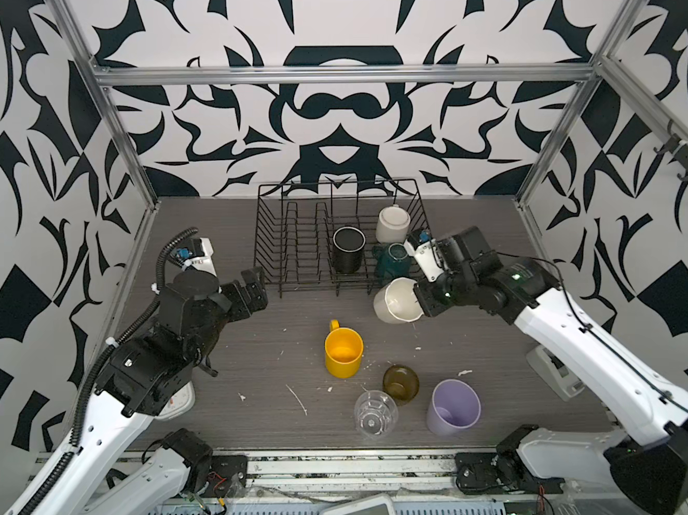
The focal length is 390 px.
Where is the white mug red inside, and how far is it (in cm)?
(393, 222), 104.3 cm
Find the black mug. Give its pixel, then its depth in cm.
(347, 254), 97.7 cm
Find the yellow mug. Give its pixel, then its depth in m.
(344, 346), 0.897 m
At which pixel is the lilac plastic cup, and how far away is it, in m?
(454, 407), 0.814 m
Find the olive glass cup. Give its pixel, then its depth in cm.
(402, 384), 85.6 cm
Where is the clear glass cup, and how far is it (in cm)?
(376, 415), 82.3 cm
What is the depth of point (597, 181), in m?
0.961
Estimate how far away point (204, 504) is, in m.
0.717
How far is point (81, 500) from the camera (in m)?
0.420
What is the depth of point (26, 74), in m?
0.758
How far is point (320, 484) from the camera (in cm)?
74.7
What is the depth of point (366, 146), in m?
1.152
